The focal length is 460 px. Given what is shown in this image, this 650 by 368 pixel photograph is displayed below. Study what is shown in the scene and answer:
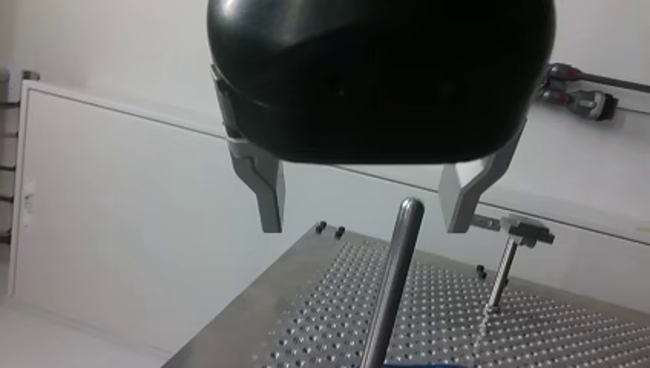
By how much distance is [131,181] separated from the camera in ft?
4.30

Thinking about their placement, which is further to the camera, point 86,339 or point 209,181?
point 86,339

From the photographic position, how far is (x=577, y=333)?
0.53 m

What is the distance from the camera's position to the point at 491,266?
3.754 ft

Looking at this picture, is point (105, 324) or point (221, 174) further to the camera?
point (105, 324)

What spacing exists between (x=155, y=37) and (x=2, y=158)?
27.65 inches

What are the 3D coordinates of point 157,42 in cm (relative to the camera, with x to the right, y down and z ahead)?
(-53.8, -48.6, 145.4)

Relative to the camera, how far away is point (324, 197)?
1.21 meters

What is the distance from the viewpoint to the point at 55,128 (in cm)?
132.8

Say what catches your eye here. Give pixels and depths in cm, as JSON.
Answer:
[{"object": "upright post", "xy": [394, 282], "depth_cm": 22.6}]

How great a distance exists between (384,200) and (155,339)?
2.651ft

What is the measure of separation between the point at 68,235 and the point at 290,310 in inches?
47.70

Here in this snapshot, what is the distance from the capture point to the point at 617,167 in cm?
127.0

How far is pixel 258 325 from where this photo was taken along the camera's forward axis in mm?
388

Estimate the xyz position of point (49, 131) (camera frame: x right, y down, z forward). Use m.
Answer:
(-0.800, -0.192, 1.333)

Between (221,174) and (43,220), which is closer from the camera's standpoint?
(221,174)

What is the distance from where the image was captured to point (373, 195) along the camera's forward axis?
3.862ft

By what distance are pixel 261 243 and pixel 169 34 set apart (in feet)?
2.36
